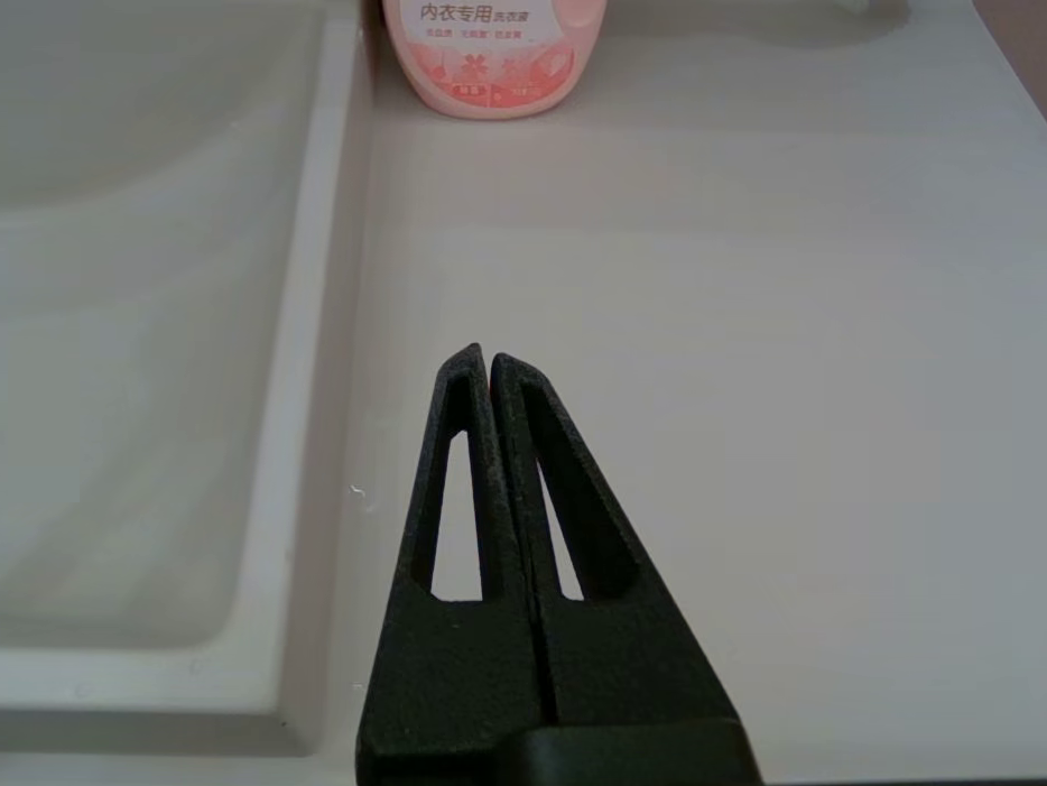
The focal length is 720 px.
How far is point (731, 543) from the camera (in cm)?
26.9
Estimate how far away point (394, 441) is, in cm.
29.2
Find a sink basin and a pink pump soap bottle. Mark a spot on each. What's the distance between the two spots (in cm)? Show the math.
Sink basin: at (31, 495), depth: about 33.0 cm
Pink pump soap bottle: at (496, 54), depth: about 35.1 cm
Offset across the image: about 30.3 cm
Depth offset = 35.1 - 33.0 = 2.1 cm
Straight-line distance = sqrt(offset across the image^2 + depth offset^2) = sqrt(30.3^2 + 2.1^2) = 30.4 cm
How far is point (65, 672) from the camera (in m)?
0.198
